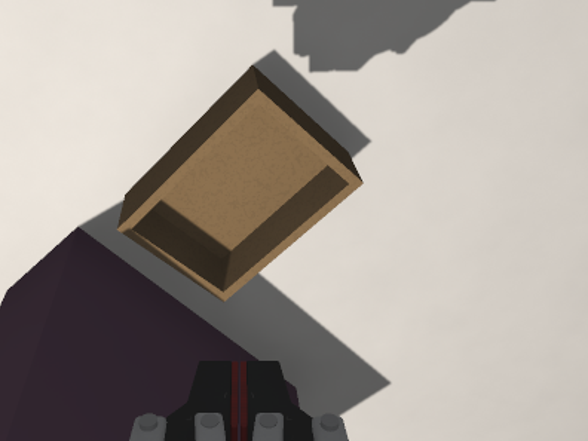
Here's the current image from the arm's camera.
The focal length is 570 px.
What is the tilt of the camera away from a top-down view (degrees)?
35
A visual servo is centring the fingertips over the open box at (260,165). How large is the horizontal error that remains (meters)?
0.034
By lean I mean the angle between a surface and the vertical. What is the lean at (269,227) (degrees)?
1
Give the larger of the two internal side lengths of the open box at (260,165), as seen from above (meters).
0.102
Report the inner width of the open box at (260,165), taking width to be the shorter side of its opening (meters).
0.071
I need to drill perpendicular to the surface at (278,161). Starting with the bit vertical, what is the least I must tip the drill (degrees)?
0
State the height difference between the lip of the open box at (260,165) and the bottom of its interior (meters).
0.032
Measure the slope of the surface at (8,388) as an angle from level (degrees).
90
